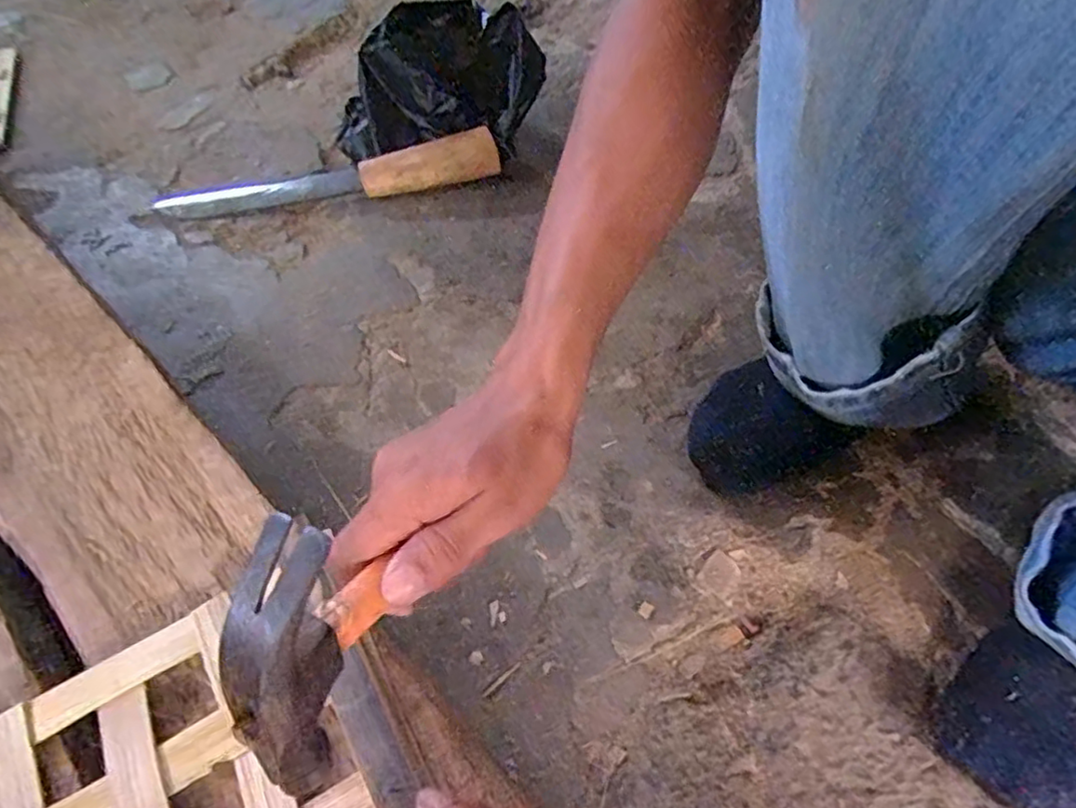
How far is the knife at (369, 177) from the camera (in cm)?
60.2
